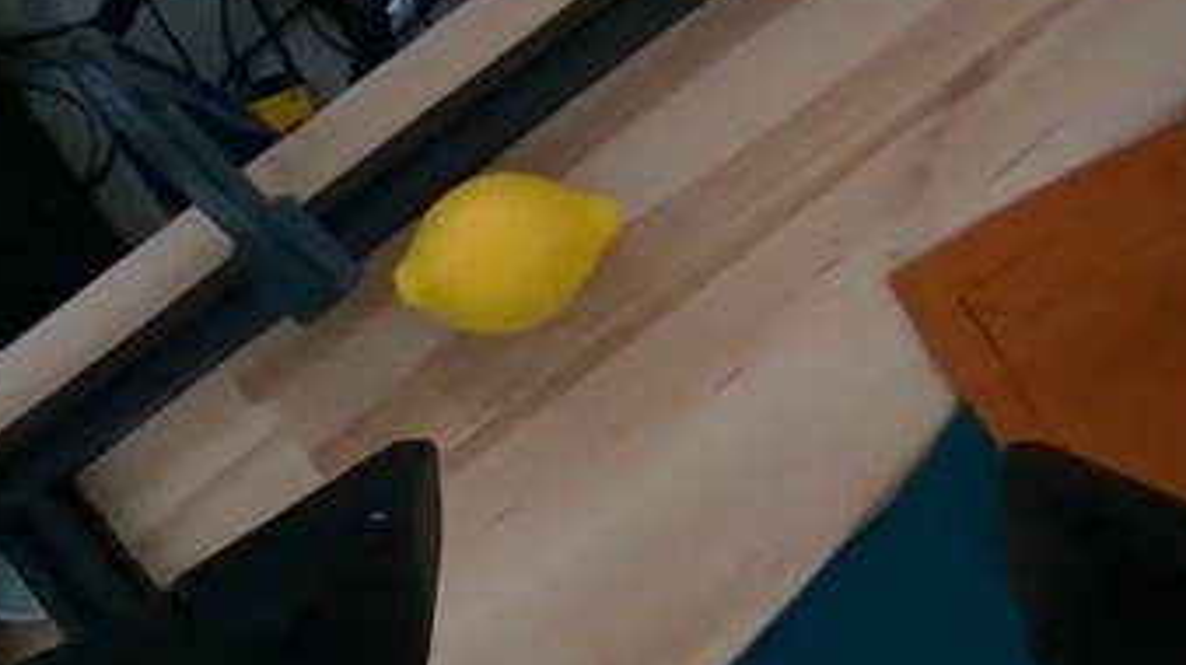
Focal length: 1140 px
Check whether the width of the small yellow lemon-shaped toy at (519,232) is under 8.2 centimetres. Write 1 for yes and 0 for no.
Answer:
1
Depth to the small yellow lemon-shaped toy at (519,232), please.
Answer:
About 11.8 inches from the camera.
